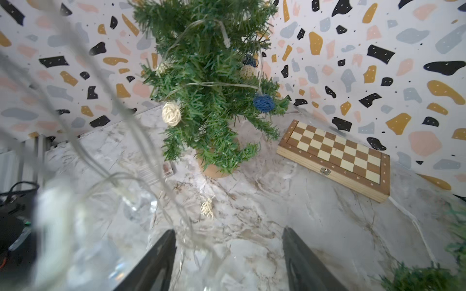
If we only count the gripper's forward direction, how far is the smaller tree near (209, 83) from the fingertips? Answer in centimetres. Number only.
15.4

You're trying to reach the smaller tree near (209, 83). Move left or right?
left

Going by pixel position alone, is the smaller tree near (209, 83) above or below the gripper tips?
above

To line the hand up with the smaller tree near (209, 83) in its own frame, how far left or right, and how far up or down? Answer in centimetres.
2.8 left, 6.0 up

